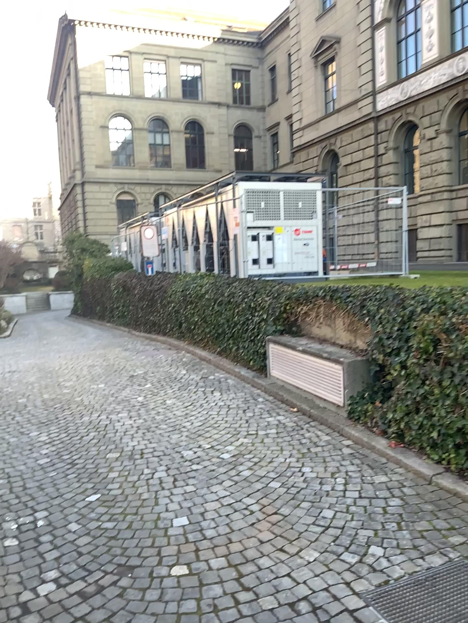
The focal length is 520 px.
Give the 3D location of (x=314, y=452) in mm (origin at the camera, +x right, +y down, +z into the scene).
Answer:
(661, 1203, 4219)

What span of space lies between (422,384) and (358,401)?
879mm

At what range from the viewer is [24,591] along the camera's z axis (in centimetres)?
265

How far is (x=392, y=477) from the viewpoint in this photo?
366cm

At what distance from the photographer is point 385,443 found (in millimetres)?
4223

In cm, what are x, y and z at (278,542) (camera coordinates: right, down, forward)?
(26, 136, 296)

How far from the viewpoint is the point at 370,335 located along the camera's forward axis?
4.82 meters

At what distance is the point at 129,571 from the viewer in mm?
2771

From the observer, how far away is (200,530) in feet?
10.3

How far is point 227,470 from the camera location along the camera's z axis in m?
4.00

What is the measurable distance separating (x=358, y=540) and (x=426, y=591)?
1.63 ft

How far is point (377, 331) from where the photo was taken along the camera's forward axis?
469cm

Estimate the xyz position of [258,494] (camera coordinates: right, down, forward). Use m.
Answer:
(0.17, 1.30, 3.57)

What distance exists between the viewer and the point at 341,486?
358 cm
